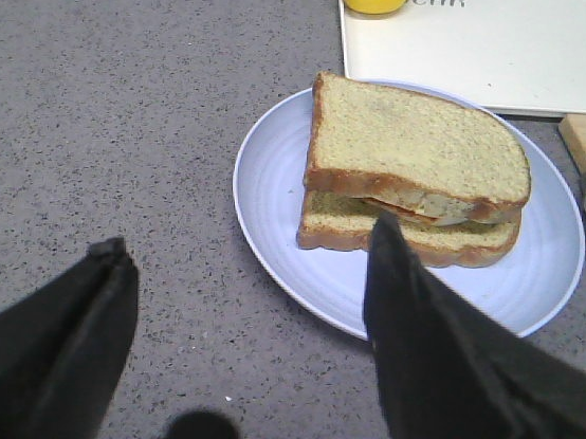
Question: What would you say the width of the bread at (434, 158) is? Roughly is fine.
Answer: Close to 14cm.

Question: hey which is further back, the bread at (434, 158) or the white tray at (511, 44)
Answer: That's the white tray.

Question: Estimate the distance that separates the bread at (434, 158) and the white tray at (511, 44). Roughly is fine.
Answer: Around 26cm.

